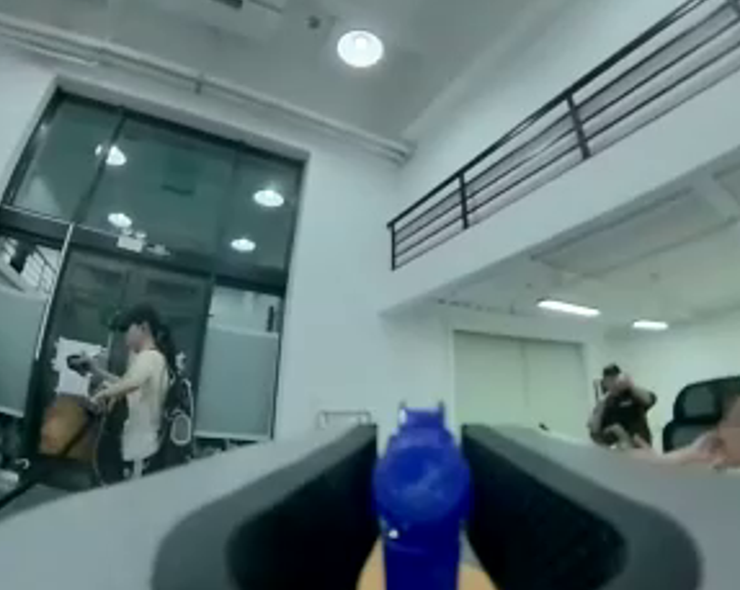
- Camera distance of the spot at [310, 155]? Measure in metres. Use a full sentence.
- Relative to the camera, the spot at [310, 155] sits at a depth of 4.54 m.
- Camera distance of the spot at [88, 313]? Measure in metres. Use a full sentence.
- Relative to the camera, the spot at [88, 313] sits at a depth of 3.25 m.
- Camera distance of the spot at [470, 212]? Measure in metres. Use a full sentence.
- Relative to the camera, the spot at [470, 212] sits at a depth of 3.58 m.
